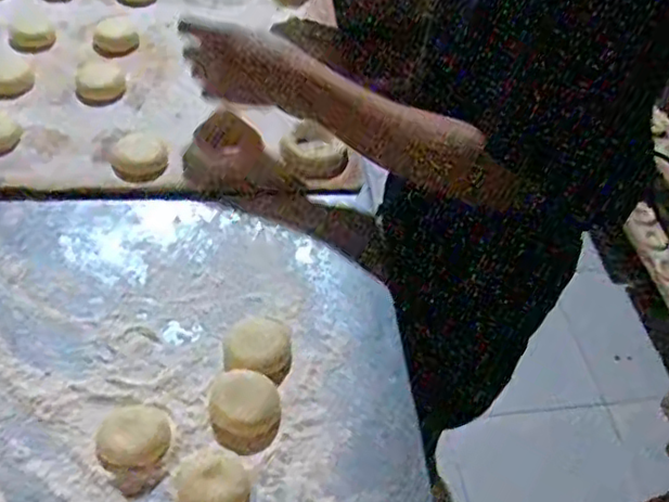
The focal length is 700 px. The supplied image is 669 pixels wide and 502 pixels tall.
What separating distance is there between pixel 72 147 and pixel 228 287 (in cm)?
25.9

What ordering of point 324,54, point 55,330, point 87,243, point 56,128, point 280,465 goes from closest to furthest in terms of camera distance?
point 280,465, point 55,330, point 87,243, point 56,128, point 324,54

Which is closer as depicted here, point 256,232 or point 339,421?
point 339,421

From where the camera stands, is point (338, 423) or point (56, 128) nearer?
point (338, 423)

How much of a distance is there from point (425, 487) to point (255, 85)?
0.461m

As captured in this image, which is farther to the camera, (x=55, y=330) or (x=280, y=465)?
(x=55, y=330)

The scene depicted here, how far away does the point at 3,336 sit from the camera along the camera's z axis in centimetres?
59.6

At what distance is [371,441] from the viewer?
567mm

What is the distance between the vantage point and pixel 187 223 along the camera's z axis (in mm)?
696

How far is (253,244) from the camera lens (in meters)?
0.684

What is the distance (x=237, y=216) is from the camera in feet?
2.310

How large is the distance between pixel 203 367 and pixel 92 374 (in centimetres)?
9.1

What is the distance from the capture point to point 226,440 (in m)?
0.552

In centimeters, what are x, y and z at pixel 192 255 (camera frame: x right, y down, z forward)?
(-13.7, 0.4, 67.3)

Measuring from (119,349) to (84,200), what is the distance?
0.189m

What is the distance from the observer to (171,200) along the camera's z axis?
714 mm

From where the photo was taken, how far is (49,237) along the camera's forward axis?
0.680m

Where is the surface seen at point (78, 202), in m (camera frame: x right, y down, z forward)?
(-0.259, -0.049, 0.708)

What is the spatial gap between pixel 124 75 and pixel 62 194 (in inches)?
8.12

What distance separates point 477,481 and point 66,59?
723 millimetres

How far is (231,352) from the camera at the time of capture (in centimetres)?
60.5

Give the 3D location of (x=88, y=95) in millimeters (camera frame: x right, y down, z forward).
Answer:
(-287, -181, 820)

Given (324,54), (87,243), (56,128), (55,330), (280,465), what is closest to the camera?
(280,465)
